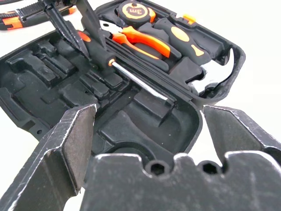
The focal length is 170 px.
Operator: Compute the depth of the spot at (18, 107) in camera coordinates.
Robot: 7.3 inches.
Operator: Camera distance of the tape measure at (131, 9)?
Robot: 11.9 inches.
Operator: What's the camera's distance to the spot at (190, 146)?
Robot: 6.9 inches.
Operator: I need to know: is the spot at (50, 125) nearer the camera than the spot at (67, 45) is? True or false?
Robot: True.
Operator: Where along the depth axis is the spot at (91, 81), counting from the camera?
Robot: 8.7 inches.
Operator: Distance between the tape measure at (131, 9) and the spot at (124, 85) please
Robot: 6.5 inches.
Operator: how far is it the spot at (91, 81) to the spot at (18, 107)
Robot: 3.4 inches.
